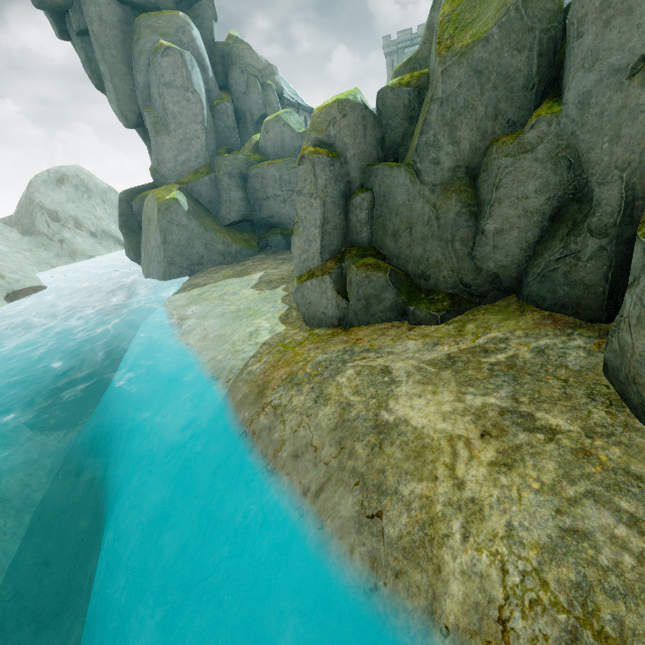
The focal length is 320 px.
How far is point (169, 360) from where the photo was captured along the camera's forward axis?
11.1 metres

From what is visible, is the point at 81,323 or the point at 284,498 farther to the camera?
the point at 81,323

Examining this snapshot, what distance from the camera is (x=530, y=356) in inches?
218

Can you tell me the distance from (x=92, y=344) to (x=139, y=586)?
23460 mm

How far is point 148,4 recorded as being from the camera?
22.2 metres

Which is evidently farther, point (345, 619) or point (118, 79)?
point (118, 79)

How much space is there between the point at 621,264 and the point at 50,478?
19.4m

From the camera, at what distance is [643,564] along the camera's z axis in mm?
2947

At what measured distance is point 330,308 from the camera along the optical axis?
9094 mm

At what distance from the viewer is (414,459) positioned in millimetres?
4430

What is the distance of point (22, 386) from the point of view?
61.7ft

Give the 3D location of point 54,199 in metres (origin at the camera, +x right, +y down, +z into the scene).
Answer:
(-38.84, -17.92, 46.81)

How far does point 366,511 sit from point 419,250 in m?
5.93

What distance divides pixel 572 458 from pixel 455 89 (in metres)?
6.92

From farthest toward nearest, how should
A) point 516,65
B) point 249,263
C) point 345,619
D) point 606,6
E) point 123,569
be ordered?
point 249,263 > point 123,569 > point 516,65 > point 606,6 > point 345,619

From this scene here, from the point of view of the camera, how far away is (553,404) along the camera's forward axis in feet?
14.8

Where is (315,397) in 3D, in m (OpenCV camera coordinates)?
(-0.13, 1.45, 6.22)

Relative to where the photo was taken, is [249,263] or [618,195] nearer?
[618,195]

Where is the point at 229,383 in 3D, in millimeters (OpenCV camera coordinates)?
(-2425, 1586, 8391)

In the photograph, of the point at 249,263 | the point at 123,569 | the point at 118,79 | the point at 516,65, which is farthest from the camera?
the point at 118,79

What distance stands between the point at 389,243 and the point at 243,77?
1035 inches

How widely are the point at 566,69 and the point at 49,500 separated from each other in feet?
65.2

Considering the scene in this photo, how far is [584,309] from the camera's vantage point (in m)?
5.79
